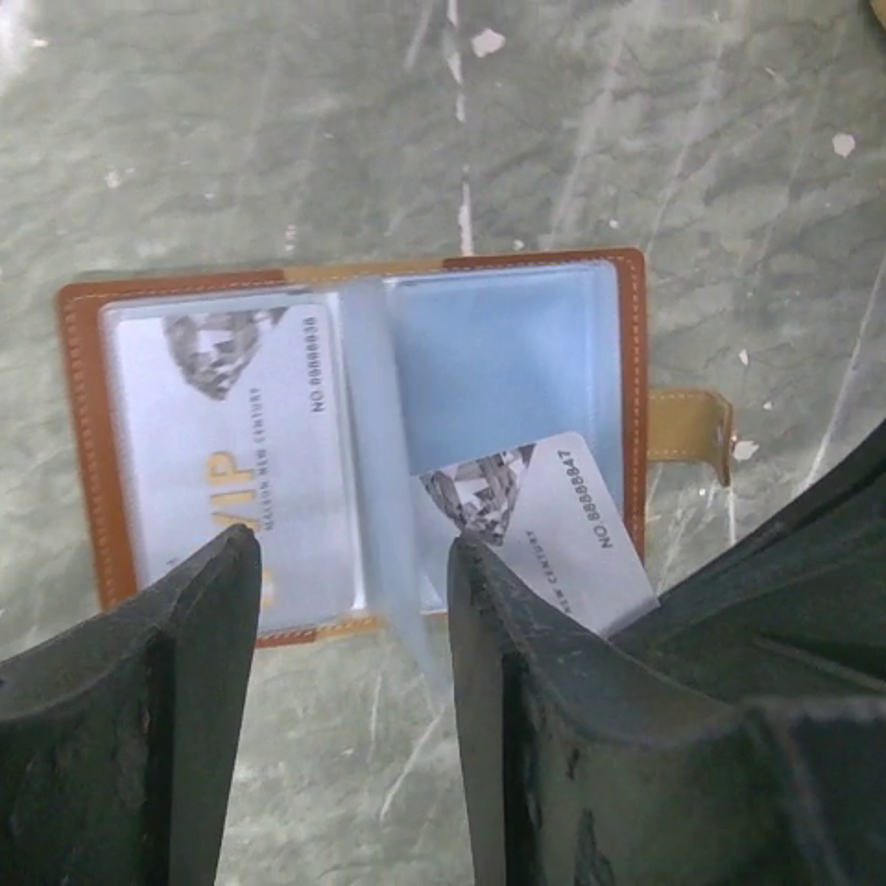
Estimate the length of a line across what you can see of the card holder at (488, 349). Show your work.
True size ≈ 10.1 cm
Edges: (350, 269), (369, 625)
Size in the image = √((369 − 350)² + (625 − 269)²) = 357 px
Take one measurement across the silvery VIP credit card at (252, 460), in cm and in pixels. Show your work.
True size ≈ 5.7 cm
Edges: (124, 475), (342, 451)
Size in the image = √((342 − 124)² + (475 − 451)²) = 219 px
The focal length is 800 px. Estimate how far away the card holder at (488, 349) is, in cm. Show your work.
Depth = focal length × true size / size in the image = 800 × 10.1 / 357 = 22.6 cm
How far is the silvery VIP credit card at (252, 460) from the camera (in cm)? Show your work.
Depth = focal length × true size / size in the image = 800 × 5.7 / 219 = 20.8 cm
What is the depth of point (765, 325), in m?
0.24
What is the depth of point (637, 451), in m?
0.23
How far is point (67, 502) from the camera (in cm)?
21.6
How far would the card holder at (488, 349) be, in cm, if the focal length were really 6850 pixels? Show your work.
Depth = focal length × true size / size in the image = 6850 × 10.1 / 357 = 193.8 cm
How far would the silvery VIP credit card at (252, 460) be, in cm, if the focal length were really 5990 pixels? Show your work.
Depth = focal length × true size / size in the image = 5990 × 5.7 / 219 = 155.9 cm
